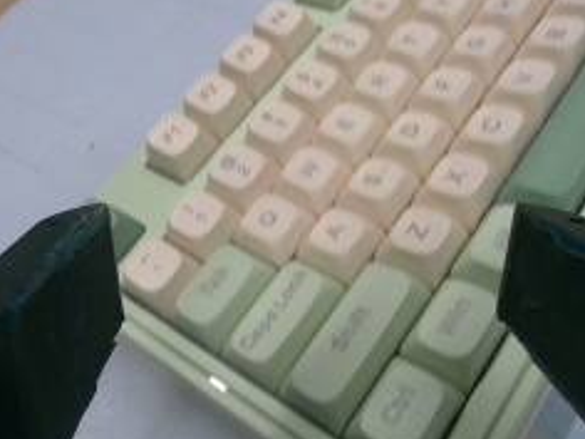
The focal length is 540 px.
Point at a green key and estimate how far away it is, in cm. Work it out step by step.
Location: (335, 373)
Edge pixels: (308, 413), (401, 273)
Apparent size = sqrt((401 - 308)**2 + (413 - 273)**2) = 168 px
Real size ~ 3.9 cm
Depth = focal length * real size / apparent size = 540 * 3.9 / 168 = 12.5 cm
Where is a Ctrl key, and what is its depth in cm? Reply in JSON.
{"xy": [400, 422], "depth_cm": 11.1}
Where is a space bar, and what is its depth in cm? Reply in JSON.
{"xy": [558, 169], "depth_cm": 13.1}
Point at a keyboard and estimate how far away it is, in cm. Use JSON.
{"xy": [415, 102], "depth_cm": 15.6}
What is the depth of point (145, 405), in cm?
16.5
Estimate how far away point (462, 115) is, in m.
0.15
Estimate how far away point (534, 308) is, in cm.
9.3
